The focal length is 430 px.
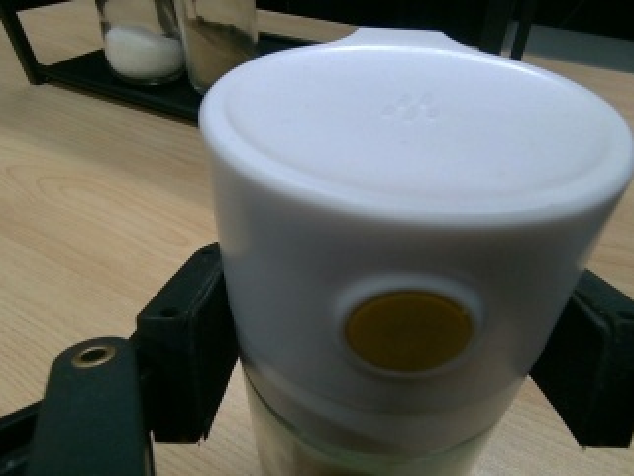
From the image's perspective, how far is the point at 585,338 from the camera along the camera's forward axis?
6.6 cm

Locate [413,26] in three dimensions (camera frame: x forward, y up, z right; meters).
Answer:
(2.038, 1.013, 0.462)

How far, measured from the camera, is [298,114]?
0.05m

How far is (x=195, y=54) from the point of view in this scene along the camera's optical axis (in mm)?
334

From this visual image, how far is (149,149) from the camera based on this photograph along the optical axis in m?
0.31

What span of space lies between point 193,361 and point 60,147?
1.021 ft

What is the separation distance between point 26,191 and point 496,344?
302mm

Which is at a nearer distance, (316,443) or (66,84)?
(316,443)

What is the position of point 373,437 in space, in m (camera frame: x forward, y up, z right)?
(0.060, -0.028, 0.008)

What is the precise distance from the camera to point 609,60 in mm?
1573

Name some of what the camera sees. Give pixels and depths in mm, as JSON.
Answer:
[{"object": "jar", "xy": [415, 199], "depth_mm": 39}]

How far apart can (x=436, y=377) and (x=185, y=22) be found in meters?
0.34

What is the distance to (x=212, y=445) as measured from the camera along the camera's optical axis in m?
0.16

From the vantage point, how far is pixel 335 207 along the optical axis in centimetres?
3.9

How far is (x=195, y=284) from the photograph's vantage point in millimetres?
74

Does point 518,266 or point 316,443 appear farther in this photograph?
point 316,443

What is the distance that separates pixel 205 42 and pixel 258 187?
0.32 metres

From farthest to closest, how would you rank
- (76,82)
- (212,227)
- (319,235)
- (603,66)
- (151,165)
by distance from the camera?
(603,66)
(76,82)
(151,165)
(212,227)
(319,235)
